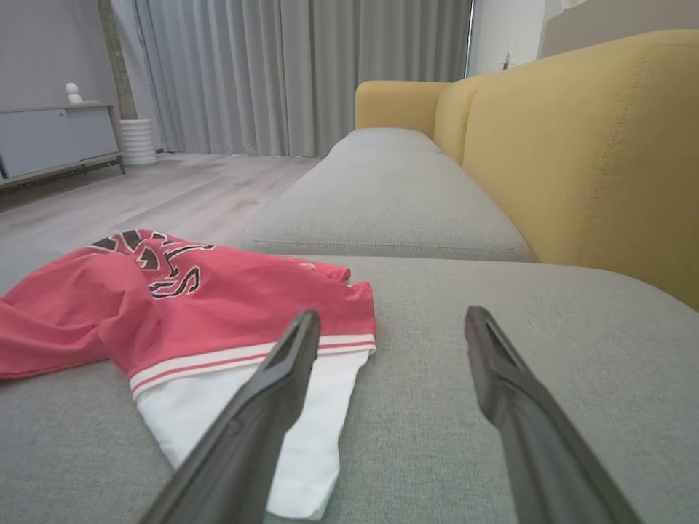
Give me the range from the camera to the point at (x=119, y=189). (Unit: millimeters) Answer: Approximately 2496 mm
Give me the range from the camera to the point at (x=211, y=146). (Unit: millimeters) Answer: Approximately 3893 mm
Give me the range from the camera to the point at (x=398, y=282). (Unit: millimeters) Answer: Approximately 393 mm
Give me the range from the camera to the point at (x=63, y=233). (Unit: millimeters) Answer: Approximately 1736 mm
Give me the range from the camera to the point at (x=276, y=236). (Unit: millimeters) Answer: Approximately 663 mm
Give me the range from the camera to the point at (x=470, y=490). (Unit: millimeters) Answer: Approximately 179 mm
